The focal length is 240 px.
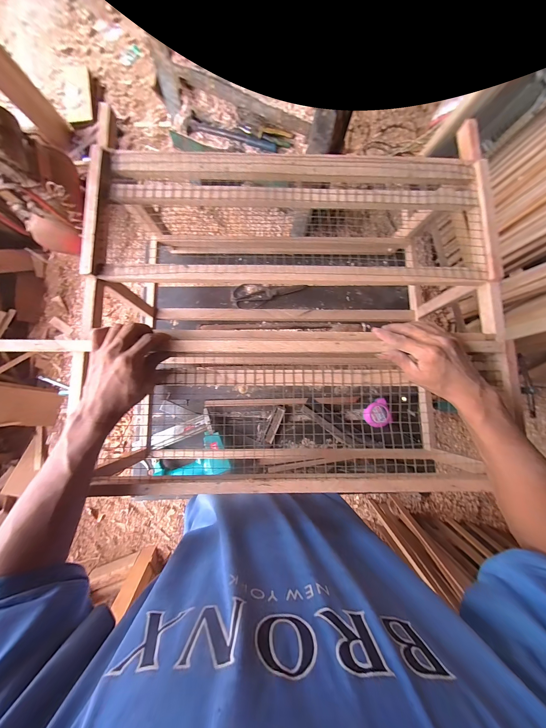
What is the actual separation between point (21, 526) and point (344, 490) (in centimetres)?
37.9

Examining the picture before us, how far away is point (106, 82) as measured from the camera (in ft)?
5.666

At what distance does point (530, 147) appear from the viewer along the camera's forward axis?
1033mm

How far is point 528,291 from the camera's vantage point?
113.9cm

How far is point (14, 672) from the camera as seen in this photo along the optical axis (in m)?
0.195

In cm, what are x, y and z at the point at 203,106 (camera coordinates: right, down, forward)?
(-26.2, -96.5, 91.7)

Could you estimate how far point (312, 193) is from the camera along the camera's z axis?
41.6cm

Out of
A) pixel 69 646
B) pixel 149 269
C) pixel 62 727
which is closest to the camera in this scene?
pixel 62 727

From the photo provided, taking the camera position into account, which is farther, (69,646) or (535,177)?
(535,177)

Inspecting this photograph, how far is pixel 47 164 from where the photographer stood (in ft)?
4.120

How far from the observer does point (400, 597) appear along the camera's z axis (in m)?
0.246

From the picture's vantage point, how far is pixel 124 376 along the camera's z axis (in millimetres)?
310

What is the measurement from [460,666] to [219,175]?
2.106 ft

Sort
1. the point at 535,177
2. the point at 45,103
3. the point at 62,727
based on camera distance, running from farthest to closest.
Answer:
1. the point at 45,103
2. the point at 535,177
3. the point at 62,727

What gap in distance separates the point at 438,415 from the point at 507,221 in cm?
120.7

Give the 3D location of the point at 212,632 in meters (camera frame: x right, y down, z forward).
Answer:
(-0.047, 0.210, 0.191)

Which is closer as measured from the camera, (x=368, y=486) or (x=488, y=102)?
(x=368, y=486)

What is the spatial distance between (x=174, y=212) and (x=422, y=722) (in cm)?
83.7

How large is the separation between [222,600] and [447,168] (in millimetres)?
682

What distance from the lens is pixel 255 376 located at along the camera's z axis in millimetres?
374

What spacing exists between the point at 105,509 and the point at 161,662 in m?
1.501

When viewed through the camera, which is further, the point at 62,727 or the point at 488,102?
the point at 488,102

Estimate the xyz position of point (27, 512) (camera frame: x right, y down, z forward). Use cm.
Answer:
(-27.0, 16.4, 26.9)
